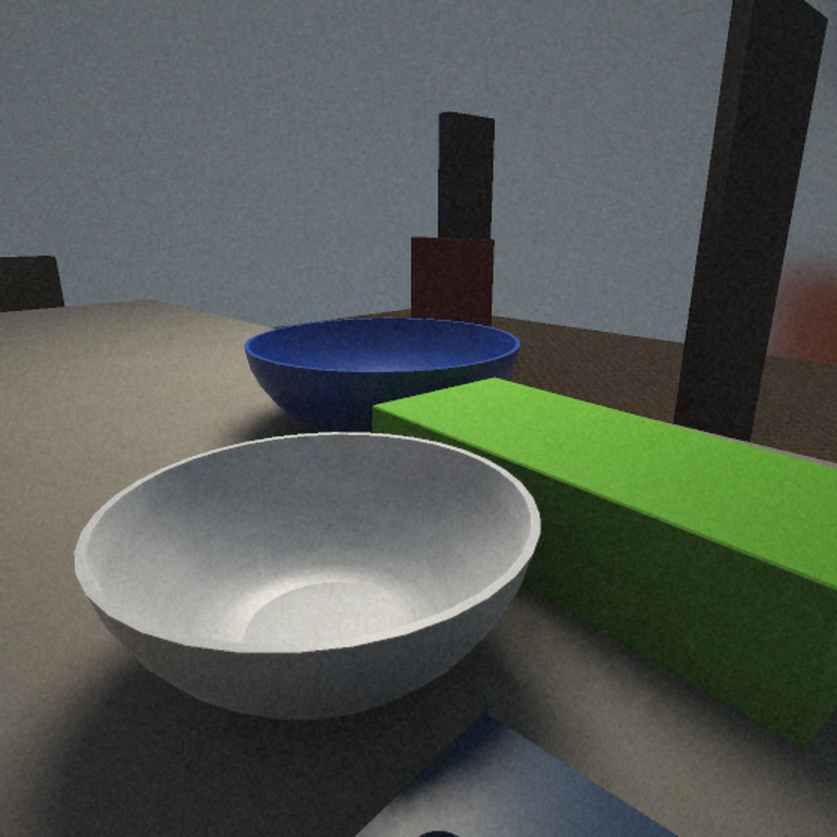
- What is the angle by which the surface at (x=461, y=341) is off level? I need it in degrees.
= 71
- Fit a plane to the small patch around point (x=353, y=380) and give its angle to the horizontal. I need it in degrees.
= 81
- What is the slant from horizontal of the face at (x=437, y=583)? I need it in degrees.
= 39
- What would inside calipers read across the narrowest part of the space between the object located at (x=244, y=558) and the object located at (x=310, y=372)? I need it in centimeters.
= 8
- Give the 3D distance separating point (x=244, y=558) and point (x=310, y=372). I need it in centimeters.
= 14
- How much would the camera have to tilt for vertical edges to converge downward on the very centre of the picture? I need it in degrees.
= 72
